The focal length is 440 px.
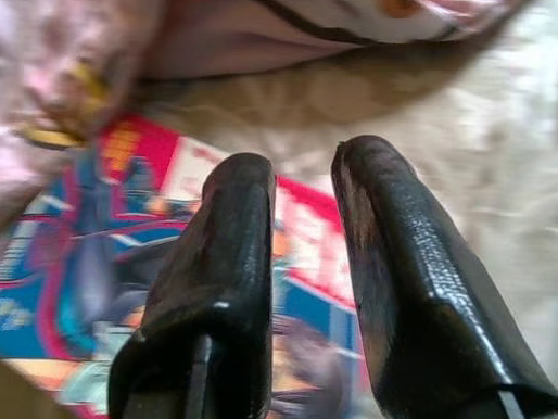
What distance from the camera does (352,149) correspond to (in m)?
0.10

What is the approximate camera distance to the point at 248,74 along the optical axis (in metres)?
0.30

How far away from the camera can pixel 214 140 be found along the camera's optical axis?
27.6 cm

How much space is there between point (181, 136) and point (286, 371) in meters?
0.15

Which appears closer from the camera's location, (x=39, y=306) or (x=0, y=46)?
(x=39, y=306)

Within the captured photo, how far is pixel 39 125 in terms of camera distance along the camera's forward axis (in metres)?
0.28

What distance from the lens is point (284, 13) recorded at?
27.9 cm

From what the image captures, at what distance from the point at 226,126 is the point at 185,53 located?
0.196 feet

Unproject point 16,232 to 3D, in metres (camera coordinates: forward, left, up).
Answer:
(0.250, 0.146, -0.013)

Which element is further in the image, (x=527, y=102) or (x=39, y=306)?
(x=527, y=102)

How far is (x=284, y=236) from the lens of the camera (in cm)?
23.0

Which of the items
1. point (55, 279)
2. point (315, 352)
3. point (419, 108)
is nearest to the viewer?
point (315, 352)

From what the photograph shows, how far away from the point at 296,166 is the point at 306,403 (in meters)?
0.13

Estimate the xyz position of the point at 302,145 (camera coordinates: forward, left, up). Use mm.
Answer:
(268, -14, 39)

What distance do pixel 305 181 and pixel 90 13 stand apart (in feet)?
0.63

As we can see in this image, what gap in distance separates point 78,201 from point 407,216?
234 millimetres

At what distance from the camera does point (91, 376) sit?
204 millimetres

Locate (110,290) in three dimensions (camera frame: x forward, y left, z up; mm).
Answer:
(226, 85, -41)

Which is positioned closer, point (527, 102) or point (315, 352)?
point (315, 352)

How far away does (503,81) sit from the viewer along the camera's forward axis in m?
0.27

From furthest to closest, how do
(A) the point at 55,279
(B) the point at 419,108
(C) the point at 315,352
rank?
(B) the point at 419,108, (A) the point at 55,279, (C) the point at 315,352

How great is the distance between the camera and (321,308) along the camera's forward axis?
0.681 feet
